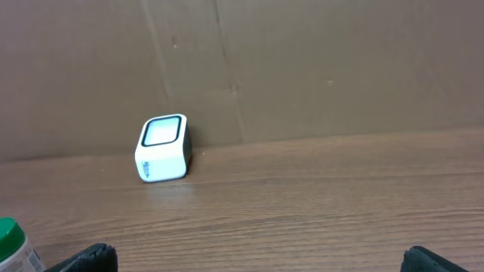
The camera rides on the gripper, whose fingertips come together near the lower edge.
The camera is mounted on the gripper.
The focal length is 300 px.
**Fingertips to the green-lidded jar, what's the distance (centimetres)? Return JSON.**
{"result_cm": 36.4}

